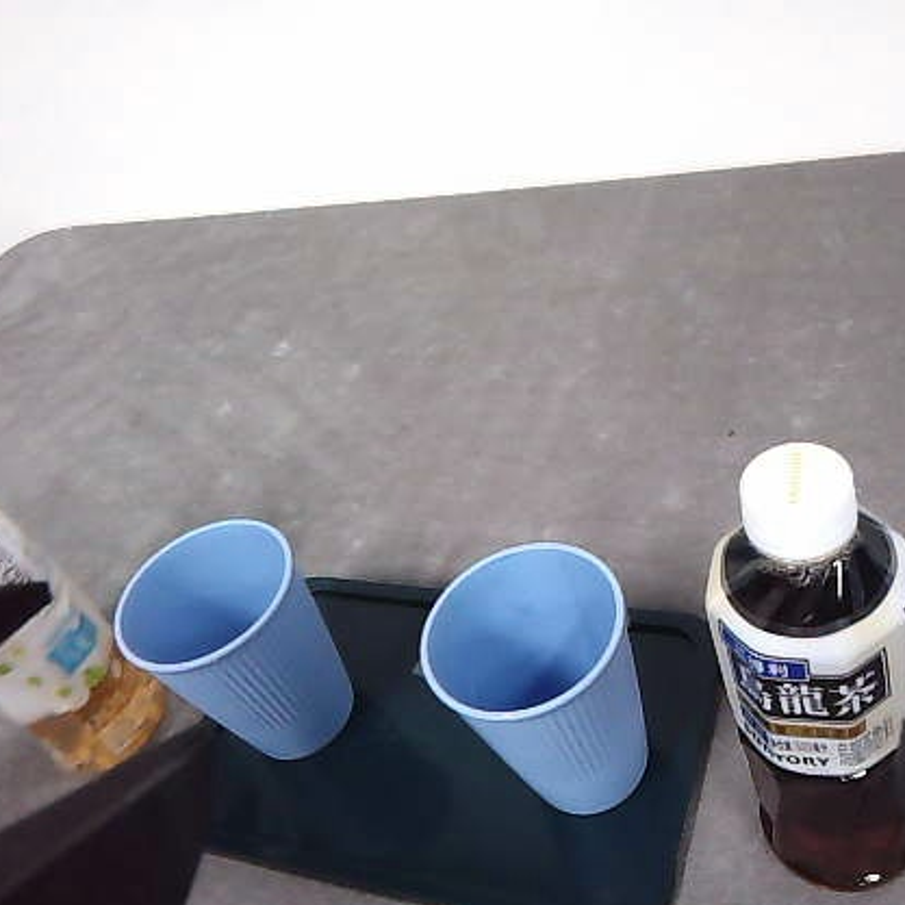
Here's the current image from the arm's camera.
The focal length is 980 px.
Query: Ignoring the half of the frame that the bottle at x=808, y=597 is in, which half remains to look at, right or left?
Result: Left.
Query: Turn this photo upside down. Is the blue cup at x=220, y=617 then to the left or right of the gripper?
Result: Right.
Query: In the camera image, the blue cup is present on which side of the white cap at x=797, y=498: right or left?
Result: Left.
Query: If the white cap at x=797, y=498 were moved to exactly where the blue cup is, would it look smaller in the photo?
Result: Yes.
